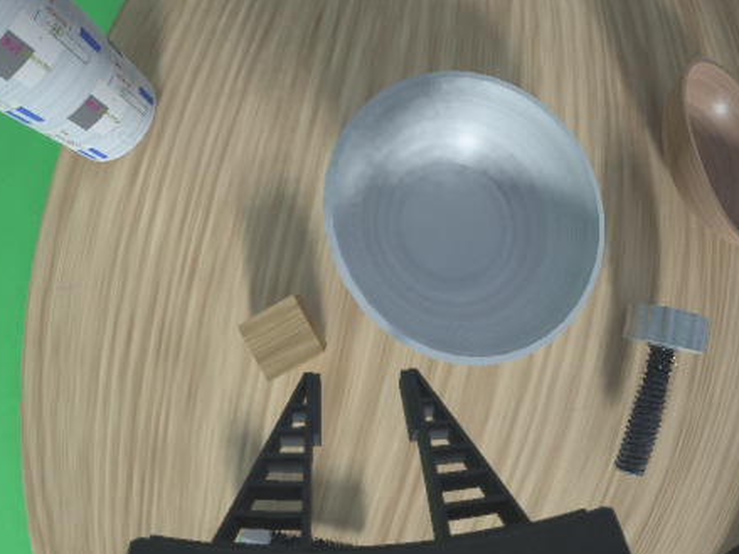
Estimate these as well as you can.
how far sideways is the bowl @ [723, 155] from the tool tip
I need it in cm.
Right: 26.1 cm.
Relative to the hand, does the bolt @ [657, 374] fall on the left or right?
Right.
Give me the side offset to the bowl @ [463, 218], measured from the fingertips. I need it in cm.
Right: 5.2 cm.
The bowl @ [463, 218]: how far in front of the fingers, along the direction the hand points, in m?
0.072 m.
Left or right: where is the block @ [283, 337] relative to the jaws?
Left.
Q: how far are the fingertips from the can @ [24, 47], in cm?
15.9 cm.
